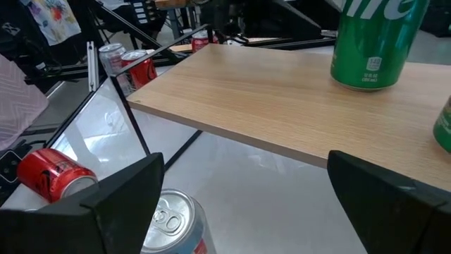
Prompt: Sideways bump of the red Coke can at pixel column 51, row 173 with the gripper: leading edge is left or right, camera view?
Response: left

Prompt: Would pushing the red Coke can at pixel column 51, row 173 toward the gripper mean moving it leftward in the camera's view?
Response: no

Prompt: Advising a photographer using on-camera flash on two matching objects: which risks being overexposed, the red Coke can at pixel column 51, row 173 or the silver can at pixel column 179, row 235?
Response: the silver can

